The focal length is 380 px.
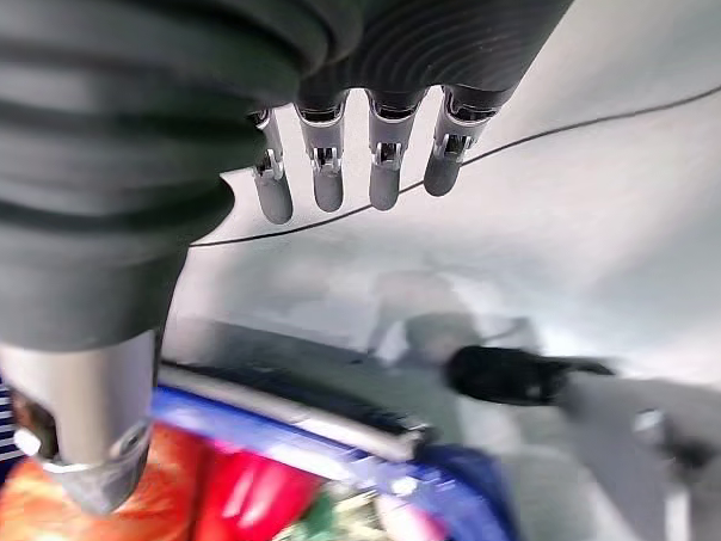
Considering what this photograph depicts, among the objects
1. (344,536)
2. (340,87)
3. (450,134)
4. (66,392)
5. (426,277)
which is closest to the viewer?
(66,392)

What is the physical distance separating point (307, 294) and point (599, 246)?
16.14 inches

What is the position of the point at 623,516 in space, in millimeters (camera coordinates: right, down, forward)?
(166, 155, 235)

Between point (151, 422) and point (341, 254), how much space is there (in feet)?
1.68

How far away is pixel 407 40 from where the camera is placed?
2.76 inches

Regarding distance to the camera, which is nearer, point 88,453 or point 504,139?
point 88,453

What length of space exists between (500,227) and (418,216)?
4.64 inches

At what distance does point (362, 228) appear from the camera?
594mm

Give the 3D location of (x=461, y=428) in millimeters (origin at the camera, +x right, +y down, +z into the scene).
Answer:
(134, 210, 498)

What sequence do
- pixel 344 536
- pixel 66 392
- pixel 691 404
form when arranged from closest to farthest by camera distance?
pixel 66 392
pixel 691 404
pixel 344 536

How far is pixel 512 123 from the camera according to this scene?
0.58m

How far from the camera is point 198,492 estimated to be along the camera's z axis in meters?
0.30

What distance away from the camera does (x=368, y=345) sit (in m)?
0.55

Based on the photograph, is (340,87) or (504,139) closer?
(340,87)

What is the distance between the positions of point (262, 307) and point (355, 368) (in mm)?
180

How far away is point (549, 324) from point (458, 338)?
11.7 centimetres

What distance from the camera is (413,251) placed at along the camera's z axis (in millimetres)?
569

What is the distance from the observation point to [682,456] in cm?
19.8

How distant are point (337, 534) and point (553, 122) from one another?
581 mm

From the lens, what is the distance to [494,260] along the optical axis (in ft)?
1.77

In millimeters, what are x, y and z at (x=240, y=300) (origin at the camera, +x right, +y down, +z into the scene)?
(-196, 48, 609)

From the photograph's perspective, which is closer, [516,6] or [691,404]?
[516,6]

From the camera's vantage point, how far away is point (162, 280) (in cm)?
6.5
